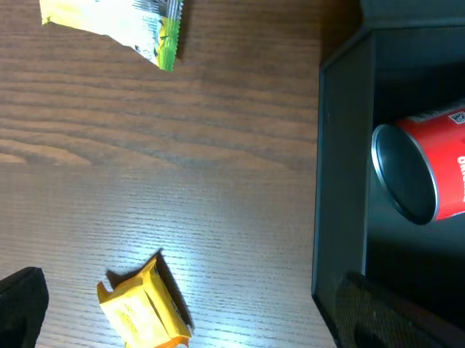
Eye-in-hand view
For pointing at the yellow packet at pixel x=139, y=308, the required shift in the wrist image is down.
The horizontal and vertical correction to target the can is 13.5 centimeters right and 1.0 centimeters up.
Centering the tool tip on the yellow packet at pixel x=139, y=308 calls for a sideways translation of 3.7 centimeters left.
